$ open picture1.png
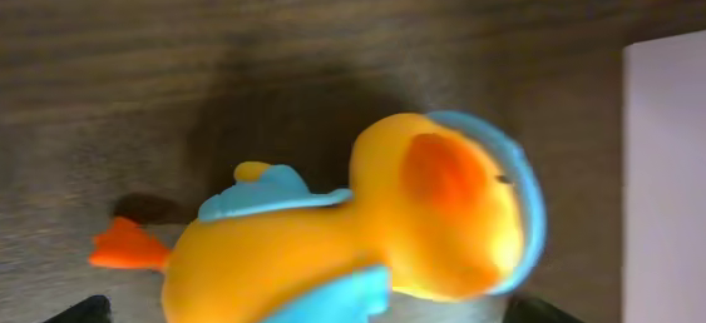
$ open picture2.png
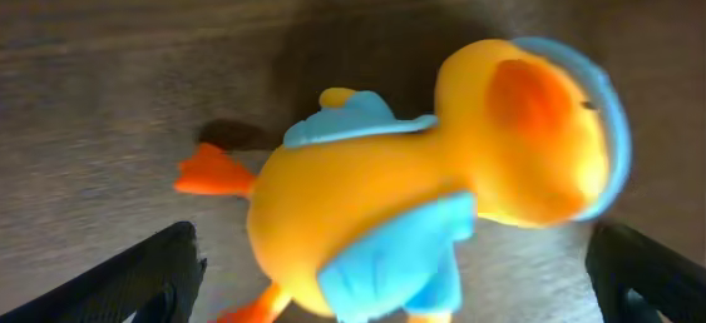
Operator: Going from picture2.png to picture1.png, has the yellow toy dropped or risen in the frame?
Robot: dropped
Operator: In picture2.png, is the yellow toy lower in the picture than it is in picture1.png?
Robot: no
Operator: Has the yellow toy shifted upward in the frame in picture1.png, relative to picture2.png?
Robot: no
